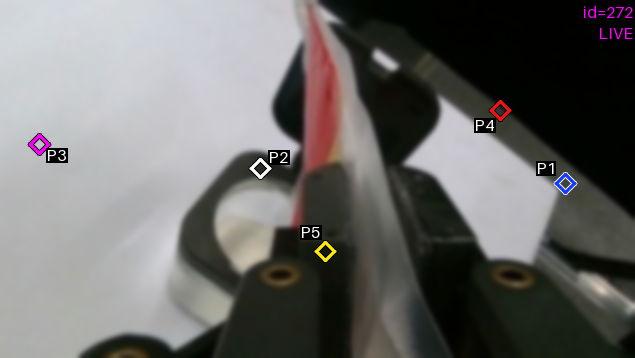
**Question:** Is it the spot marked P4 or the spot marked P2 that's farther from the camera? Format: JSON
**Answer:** {"answer": "spot marked P4"}

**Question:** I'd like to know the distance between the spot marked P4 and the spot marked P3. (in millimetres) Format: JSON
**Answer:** {"answer_mm": 1278}

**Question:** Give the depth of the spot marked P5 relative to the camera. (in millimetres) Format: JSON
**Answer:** {"answer_mm": 81}

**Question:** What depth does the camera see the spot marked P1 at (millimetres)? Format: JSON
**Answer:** {"answer_mm": 1440}

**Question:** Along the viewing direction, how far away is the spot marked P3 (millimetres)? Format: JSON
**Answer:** {"answer_mm": 297}

